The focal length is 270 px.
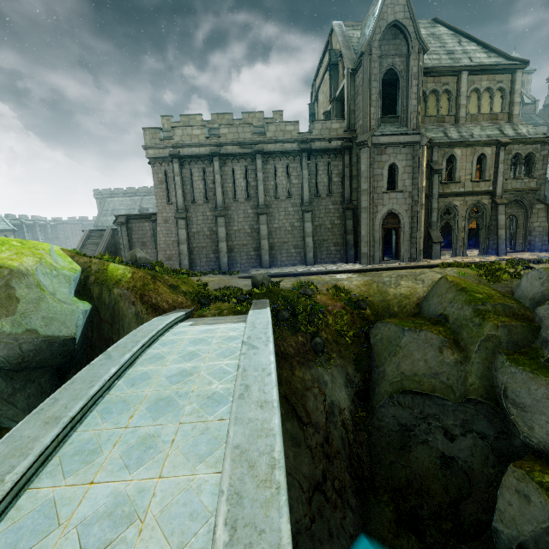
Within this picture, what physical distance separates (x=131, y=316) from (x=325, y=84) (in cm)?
2885

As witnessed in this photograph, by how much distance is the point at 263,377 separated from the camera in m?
4.87

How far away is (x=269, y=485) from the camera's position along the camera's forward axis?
118 inches

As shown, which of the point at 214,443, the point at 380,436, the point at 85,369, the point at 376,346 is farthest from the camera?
the point at 376,346

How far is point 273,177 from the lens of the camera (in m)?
21.2

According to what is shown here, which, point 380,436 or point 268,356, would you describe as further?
point 380,436

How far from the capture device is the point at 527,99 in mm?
53875

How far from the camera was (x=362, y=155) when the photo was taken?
1889 cm

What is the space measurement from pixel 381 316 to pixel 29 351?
45.0ft

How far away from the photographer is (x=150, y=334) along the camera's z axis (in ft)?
23.6

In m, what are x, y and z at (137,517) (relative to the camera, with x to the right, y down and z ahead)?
(-1.52, 2.70, 3.05)

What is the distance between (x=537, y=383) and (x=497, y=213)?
57.1ft

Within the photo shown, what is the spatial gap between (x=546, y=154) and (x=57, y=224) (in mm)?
93892

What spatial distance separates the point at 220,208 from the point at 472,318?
17220mm

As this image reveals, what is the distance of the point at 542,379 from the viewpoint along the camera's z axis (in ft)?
25.0

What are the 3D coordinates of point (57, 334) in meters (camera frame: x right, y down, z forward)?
(-6.64, 1.85, 8.41)

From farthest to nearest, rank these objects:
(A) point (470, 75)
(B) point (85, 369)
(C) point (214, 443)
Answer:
(A) point (470, 75), (B) point (85, 369), (C) point (214, 443)

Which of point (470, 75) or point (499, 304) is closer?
point (499, 304)

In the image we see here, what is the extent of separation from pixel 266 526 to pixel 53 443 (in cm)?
319

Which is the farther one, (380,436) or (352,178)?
(352,178)

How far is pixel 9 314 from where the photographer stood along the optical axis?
7.92 metres

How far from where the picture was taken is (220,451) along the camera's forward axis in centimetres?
380

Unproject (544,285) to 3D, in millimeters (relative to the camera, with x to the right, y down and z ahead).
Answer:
(9897, 393, 10070)
